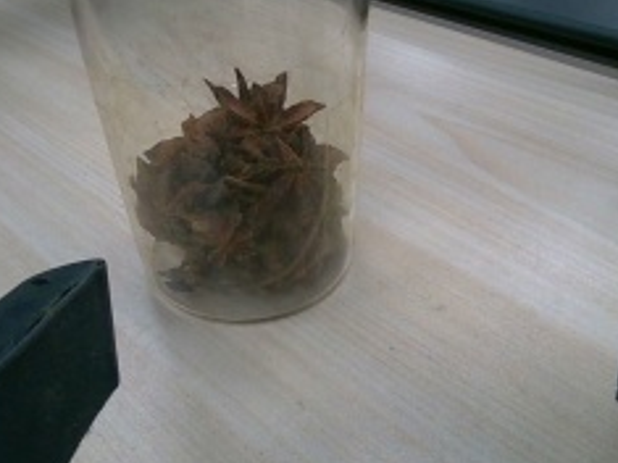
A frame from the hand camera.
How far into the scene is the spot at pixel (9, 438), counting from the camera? The depth is 6.3 cm.
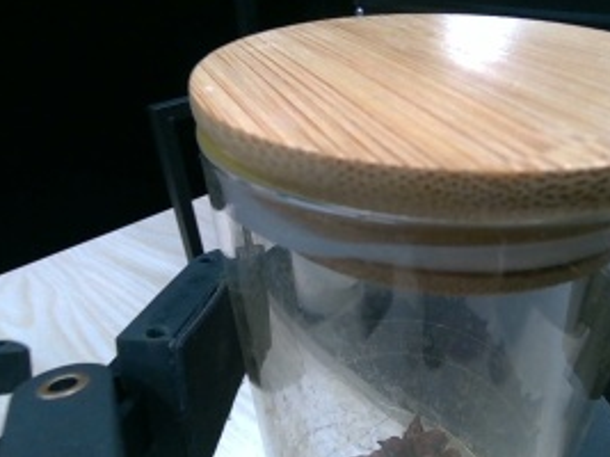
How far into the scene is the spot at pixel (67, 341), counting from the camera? The depth is 34.1 cm.
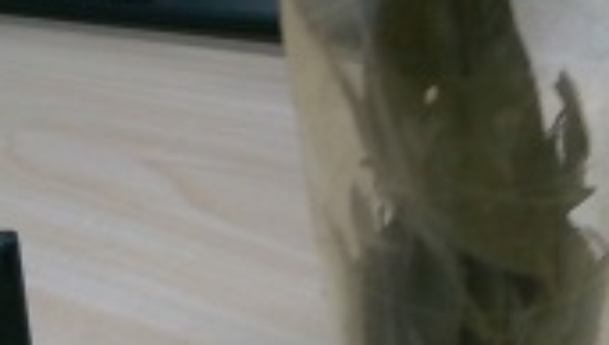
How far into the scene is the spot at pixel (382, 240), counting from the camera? The depth is 14.1 cm.
